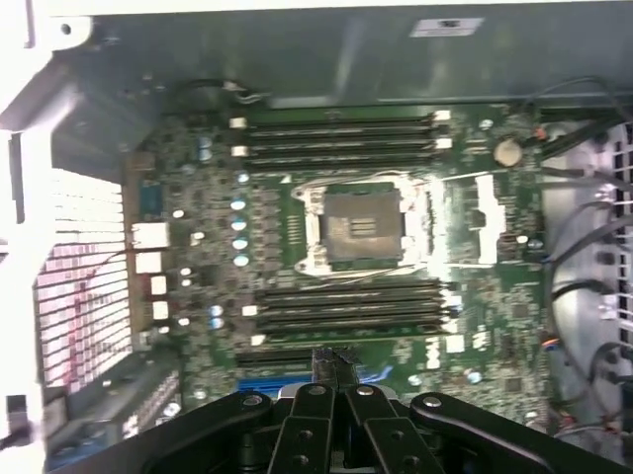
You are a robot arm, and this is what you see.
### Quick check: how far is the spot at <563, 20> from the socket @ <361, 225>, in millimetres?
167mm

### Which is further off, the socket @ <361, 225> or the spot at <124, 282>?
the socket @ <361, 225>

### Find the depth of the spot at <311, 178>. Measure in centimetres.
29.2cm

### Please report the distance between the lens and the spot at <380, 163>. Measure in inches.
11.5in

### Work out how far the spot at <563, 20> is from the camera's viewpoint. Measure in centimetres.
18.4cm

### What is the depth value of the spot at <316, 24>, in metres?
0.181m

